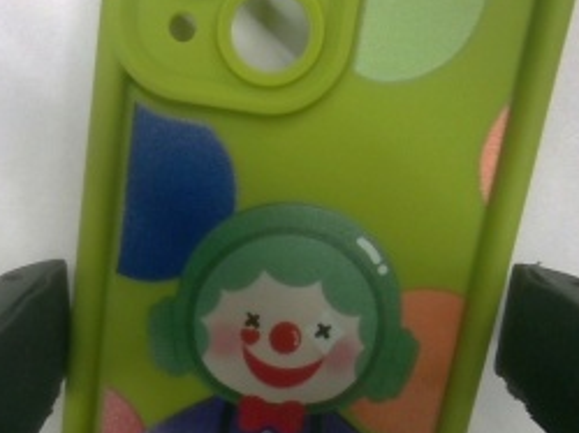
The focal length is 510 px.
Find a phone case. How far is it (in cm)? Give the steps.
Location: (323, 100)
Opposite edges: (82, 228), (507, 263)
Size in the image = √((507 − 82)² + (263 − 228)²) = 426 px
Real size ≈ 7.5 cm
Depth = focal length × real size / size in the image = 510 × 7.5 / 426 = 9.0 cm
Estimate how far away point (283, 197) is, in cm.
8.7
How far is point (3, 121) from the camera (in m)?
0.10
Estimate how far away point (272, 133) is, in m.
0.09
